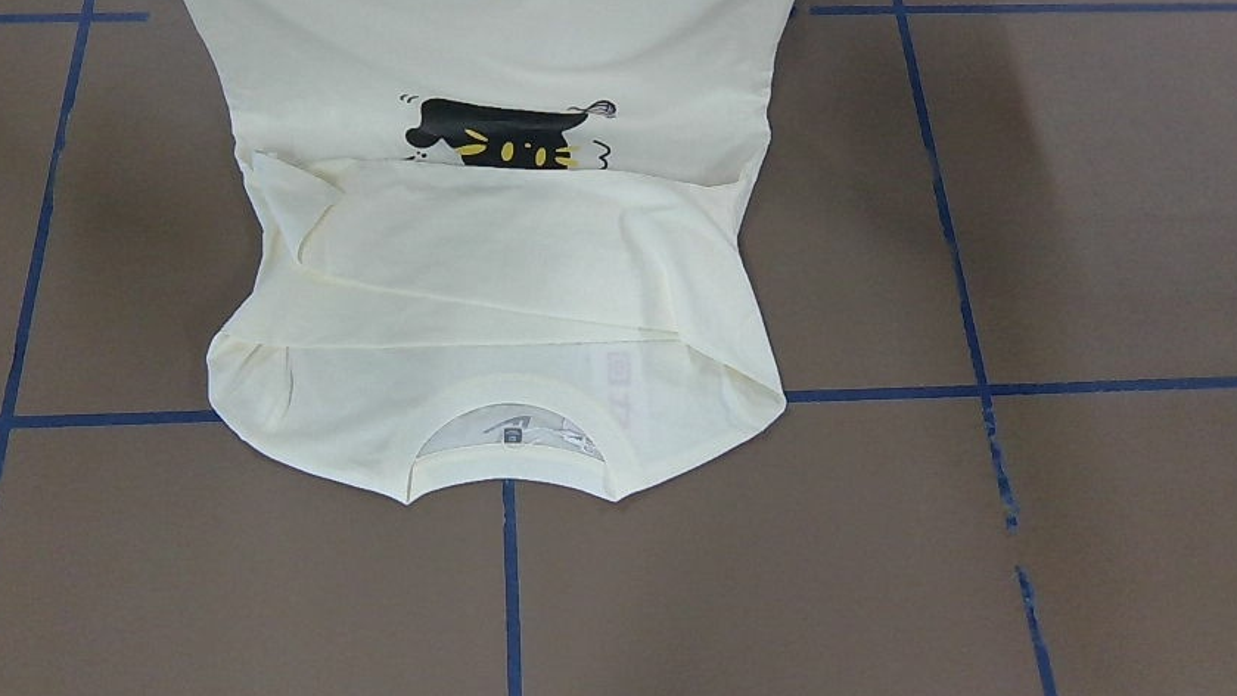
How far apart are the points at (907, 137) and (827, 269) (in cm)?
16.9
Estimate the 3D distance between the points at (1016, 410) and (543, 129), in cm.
47.6
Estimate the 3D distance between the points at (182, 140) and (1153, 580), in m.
0.890
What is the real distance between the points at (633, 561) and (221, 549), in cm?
31.4
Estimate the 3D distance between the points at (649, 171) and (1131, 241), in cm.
44.2
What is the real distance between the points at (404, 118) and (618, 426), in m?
0.344
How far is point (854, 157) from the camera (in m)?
0.946
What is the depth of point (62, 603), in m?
0.752
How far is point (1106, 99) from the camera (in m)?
0.983
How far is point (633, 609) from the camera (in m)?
0.770
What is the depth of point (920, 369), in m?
0.857
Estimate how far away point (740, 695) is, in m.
0.749
